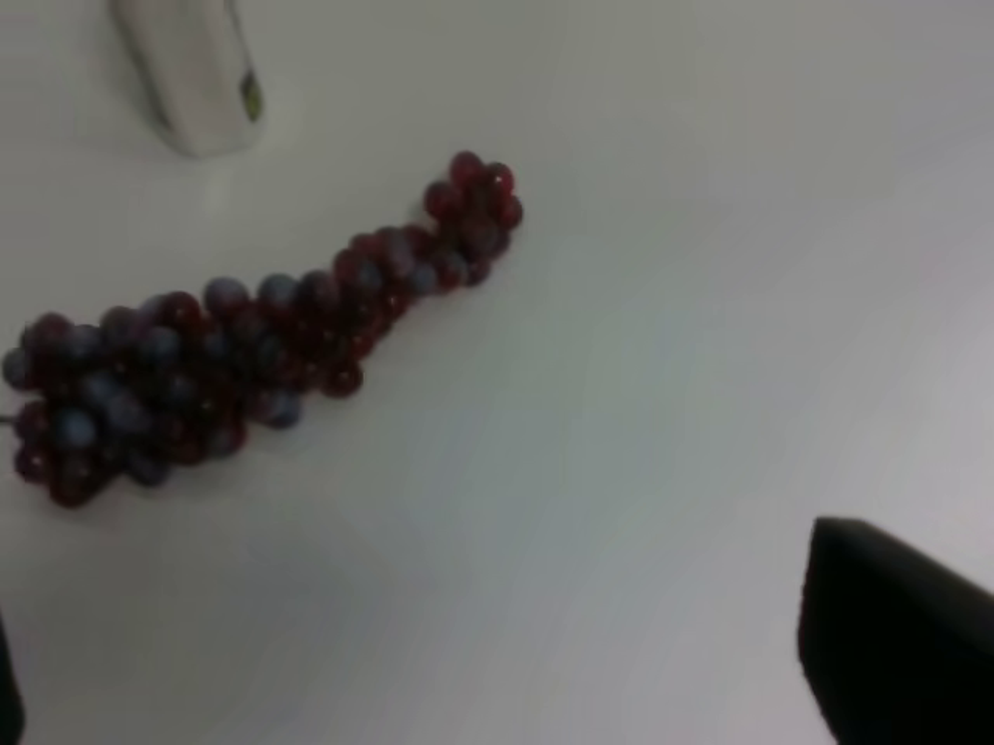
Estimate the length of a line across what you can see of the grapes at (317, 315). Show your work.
Physical size ≈ 23.9 cm
Opposite edges: (18, 432), (510, 241)
Apparent size = √((510 − 18)² + (432 − 241)²) = 528 px
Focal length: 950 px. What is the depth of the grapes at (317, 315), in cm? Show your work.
Depth = focal length × physical size / apparent size = 950 × 23.9 / 528 = 43.0 cm
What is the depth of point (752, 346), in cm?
46.3
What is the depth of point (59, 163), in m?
0.505
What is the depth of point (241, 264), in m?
0.479
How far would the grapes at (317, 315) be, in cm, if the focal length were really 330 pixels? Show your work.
Depth = focal length × physical size / apparent size = 330 × 23.9 / 528 = 14.9 cm
